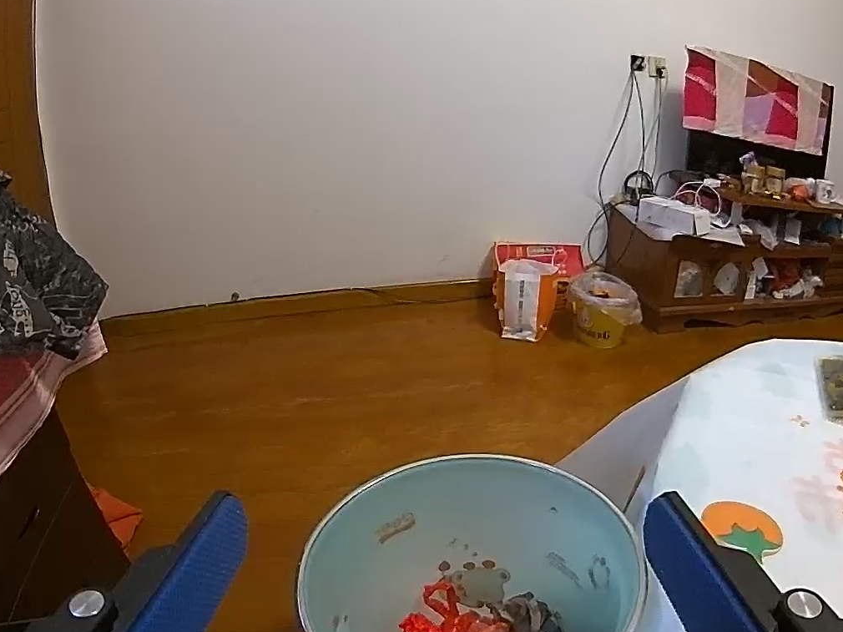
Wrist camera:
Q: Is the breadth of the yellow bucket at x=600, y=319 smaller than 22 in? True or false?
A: True
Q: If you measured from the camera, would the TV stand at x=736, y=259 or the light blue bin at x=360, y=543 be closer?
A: The light blue bin
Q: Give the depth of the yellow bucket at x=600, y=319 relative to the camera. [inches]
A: About 67.9 in
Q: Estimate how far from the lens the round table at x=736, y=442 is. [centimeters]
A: About 38.2 cm
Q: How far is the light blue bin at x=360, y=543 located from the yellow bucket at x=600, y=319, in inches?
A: About 59.2 in
